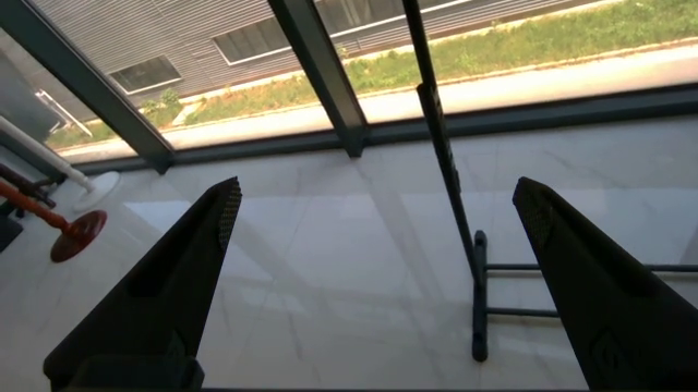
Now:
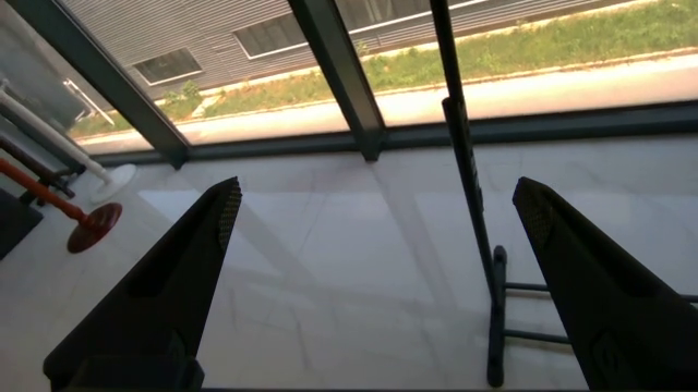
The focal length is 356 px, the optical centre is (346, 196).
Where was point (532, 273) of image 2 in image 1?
[512, 254]
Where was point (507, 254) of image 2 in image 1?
[487, 237]
